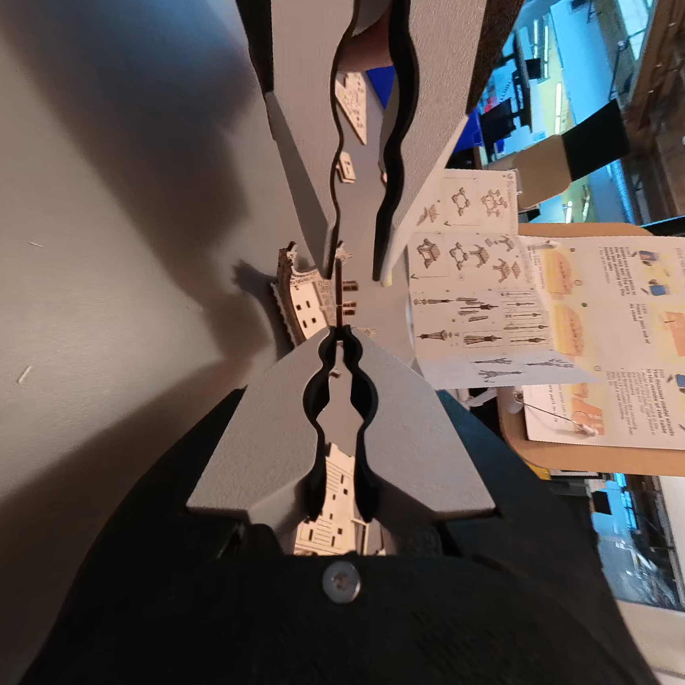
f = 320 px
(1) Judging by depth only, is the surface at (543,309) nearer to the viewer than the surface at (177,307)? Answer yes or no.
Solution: no
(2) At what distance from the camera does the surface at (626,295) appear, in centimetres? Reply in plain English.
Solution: The surface at (626,295) sits about 42.7 cm away.
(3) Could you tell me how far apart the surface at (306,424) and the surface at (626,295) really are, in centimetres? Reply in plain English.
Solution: Looks like 52.0 cm.
